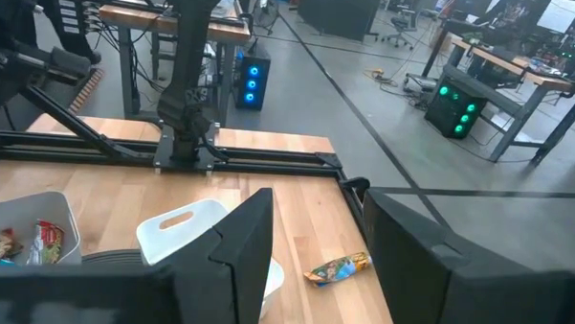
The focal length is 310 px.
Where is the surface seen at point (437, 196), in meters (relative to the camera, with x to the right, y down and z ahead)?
(1.174, 0.265, 2.398)

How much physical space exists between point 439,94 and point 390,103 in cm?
59.9

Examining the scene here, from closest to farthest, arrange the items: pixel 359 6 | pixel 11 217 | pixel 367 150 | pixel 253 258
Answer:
pixel 253 258, pixel 11 217, pixel 367 150, pixel 359 6

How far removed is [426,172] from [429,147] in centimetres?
52.3

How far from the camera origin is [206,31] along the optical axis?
22.05 inches

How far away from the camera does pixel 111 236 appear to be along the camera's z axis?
0.519m

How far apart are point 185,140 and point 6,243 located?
0.330 metres

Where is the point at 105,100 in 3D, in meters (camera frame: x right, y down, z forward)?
(-1.503, -0.511, 2.541)

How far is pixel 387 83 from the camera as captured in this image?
4.479 meters

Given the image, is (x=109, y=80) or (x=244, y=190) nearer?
(x=244, y=190)

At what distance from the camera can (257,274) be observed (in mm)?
82

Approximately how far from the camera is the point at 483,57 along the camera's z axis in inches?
123.70

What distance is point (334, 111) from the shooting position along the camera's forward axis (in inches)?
131.38

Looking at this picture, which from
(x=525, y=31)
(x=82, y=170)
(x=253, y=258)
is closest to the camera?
(x=253, y=258)

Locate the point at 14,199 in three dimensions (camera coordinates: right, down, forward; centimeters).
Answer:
(-39.0, 5.4, 44.1)

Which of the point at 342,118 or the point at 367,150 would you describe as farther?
the point at 342,118

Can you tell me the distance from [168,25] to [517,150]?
12.017 ft

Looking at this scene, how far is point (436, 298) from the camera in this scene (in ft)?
0.208

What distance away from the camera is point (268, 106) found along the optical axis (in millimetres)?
3101

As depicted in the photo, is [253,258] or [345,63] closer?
[253,258]

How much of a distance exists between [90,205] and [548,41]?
3934 millimetres

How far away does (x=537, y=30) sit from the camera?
9.986ft

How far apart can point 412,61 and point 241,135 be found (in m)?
5.217
